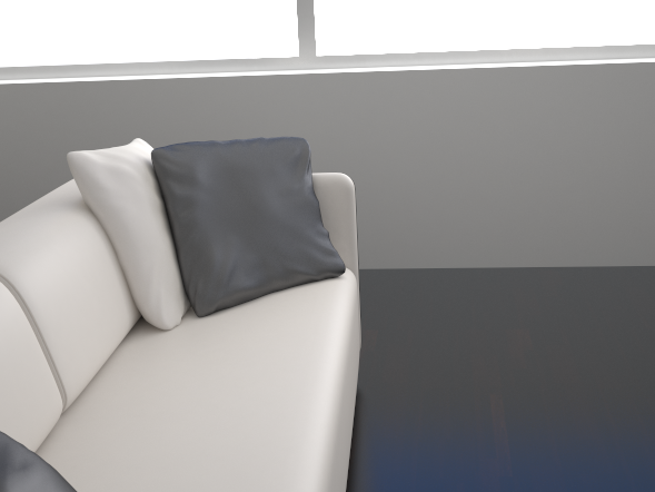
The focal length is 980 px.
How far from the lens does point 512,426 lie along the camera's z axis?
2.84 metres

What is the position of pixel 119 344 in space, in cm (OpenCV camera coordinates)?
(-53, 24, 256)

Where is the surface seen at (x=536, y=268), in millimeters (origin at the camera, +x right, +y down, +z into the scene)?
(897, 93, 4253)

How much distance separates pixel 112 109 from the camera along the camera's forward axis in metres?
4.31

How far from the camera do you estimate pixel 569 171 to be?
4148mm

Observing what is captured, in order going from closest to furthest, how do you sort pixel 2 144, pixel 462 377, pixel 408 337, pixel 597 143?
pixel 462 377
pixel 408 337
pixel 597 143
pixel 2 144

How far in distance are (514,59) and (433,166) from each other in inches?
23.8

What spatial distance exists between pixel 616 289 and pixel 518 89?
0.90m

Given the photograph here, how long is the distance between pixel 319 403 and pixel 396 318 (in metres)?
1.63

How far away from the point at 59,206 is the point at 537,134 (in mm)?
2252

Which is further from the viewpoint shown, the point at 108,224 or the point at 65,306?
the point at 108,224

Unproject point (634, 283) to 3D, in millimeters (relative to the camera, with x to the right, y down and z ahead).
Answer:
(1238, 146, 4001)

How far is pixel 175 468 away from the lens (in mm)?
1883

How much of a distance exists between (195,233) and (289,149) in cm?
45

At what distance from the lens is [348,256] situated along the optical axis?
3.11 metres

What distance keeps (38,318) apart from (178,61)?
2.52m

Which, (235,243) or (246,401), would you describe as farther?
(235,243)

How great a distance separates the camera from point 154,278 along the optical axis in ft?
8.63

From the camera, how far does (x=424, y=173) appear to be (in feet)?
13.9

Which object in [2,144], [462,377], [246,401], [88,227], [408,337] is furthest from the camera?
[2,144]

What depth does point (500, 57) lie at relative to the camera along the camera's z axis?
14.0 ft

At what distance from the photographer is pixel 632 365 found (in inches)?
126

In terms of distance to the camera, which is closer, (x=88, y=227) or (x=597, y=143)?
(x=88, y=227)
